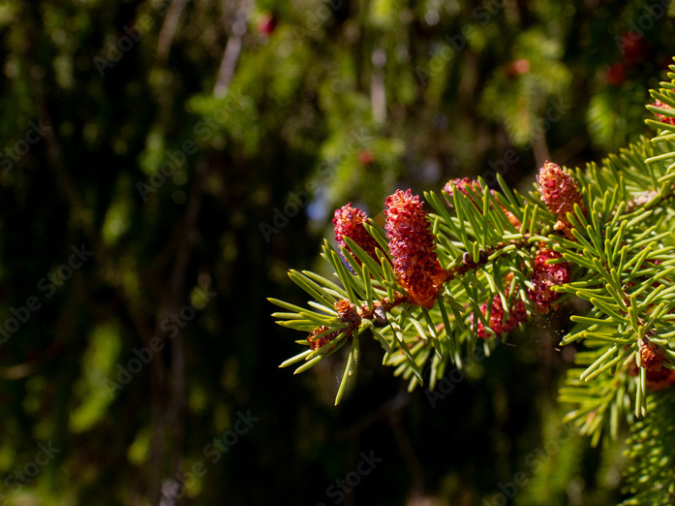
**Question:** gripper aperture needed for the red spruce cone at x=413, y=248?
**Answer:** 0.009 metres

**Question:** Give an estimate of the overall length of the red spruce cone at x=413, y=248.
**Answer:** 0.025 metres

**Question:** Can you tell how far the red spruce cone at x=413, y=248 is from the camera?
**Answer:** 0.144 metres

